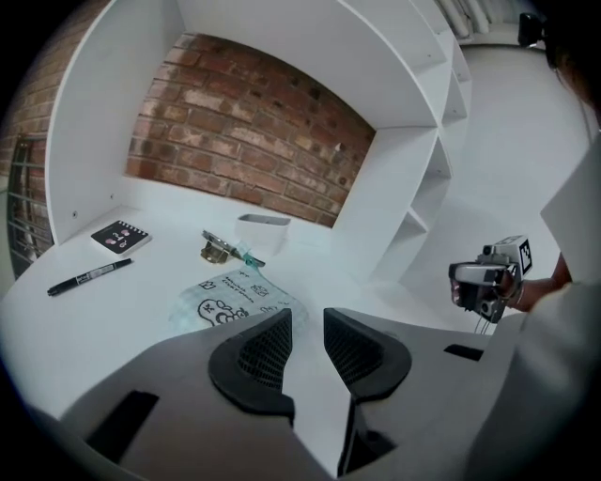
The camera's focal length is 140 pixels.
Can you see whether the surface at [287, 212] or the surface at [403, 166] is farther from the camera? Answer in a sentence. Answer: Measured from the camera, the farther of the surface at [287, 212] and the surface at [403, 166] is the surface at [287, 212].
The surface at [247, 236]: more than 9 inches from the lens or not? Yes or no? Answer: yes
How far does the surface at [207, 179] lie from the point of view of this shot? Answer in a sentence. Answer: The image puts the surface at [207, 179] at a depth of 14.4 inches.
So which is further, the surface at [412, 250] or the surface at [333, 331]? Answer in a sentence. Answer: As for the surface at [412, 250] and the surface at [333, 331], the farther away is the surface at [412, 250].
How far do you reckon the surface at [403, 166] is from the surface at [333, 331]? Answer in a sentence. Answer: A string stretched from the surface at [403, 166] to the surface at [333, 331] would measure 17.6 inches.
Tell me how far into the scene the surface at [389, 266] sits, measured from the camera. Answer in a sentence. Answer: From the lens, the surface at [389, 266] is about 22.8 inches away.
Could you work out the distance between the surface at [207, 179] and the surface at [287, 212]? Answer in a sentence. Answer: The surface at [207, 179] and the surface at [287, 212] are 11.8 inches apart.
